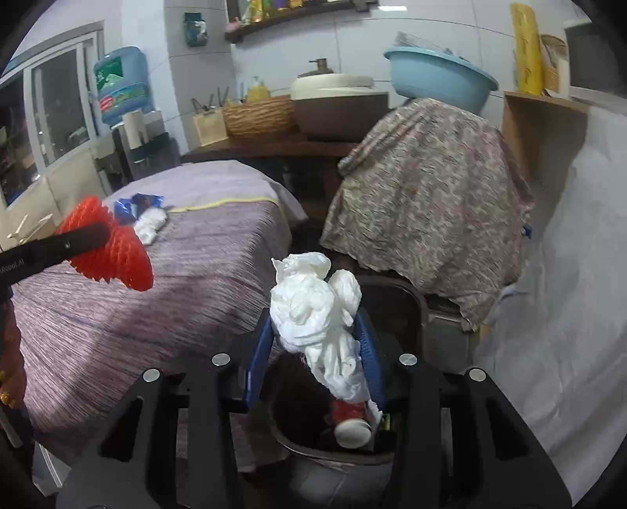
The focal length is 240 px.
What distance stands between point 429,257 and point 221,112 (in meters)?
0.98

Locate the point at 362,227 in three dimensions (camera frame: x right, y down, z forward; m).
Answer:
(0.135, -0.072, 0.660)

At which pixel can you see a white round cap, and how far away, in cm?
(352, 430), 32.3 cm

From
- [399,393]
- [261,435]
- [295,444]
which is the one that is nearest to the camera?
[399,393]

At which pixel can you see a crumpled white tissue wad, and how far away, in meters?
(313, 305), 0.110 meters

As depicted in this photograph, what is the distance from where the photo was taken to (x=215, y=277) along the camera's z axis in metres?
0.23

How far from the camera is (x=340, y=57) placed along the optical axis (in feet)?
2.49

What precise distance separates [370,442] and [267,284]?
36.0 centimetres

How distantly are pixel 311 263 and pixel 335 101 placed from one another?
0.51 metres

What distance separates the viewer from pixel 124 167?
76.6 cm

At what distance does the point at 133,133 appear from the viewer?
0.69 metres

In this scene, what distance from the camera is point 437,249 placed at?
23.12 inches

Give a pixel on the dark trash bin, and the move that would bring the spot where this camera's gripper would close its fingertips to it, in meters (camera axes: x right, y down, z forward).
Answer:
(396, 313), offset (0.150, 0.074, 0.287)

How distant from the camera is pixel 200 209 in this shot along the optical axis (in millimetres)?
356

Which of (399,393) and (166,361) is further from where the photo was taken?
(166,361)

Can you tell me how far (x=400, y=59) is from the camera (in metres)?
0.45

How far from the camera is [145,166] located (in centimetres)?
82.5

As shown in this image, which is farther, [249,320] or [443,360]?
[443,360]

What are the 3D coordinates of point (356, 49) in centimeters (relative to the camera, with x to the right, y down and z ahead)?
(17.0, -83.3, 70.9)

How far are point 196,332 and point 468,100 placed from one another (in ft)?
2.35
